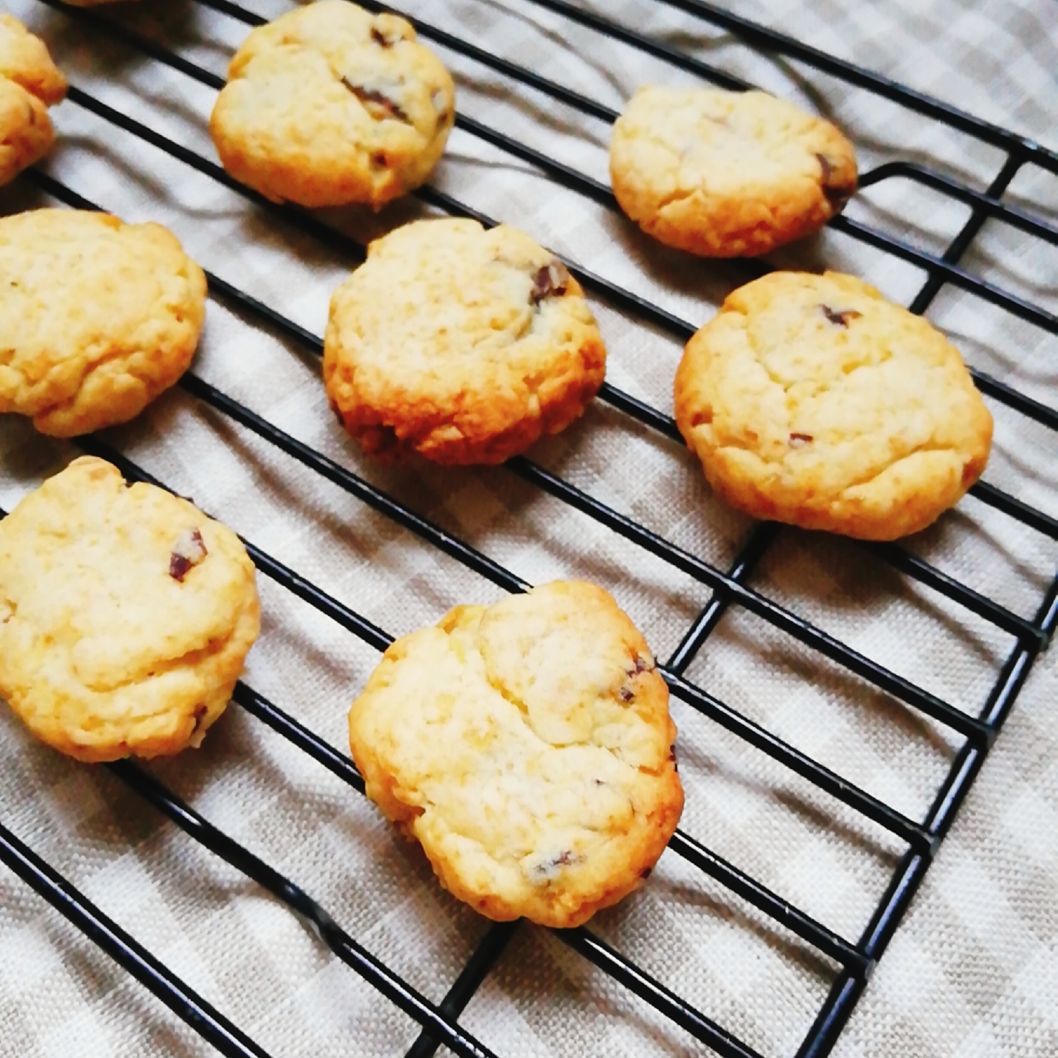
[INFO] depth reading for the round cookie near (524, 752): 235 mm.
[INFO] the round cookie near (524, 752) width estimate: 47 mm.
